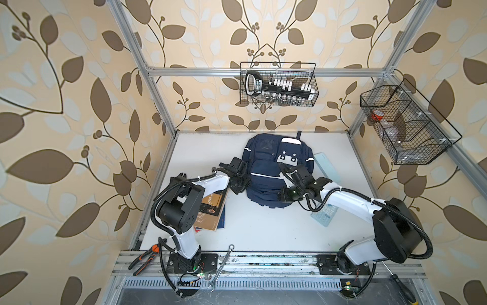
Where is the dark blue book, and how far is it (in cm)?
(221, 221), 85.1 cm
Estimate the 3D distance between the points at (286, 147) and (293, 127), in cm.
21.1
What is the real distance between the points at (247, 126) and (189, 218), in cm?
83.4
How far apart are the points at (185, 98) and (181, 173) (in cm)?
43.3
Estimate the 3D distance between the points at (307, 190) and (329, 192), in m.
0.09
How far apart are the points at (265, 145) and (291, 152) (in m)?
0.16
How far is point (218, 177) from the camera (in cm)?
64.2
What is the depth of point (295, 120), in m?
1.20
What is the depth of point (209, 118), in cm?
118.7
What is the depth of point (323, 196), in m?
0.60
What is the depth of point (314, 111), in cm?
114.4
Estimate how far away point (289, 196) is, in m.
0.77
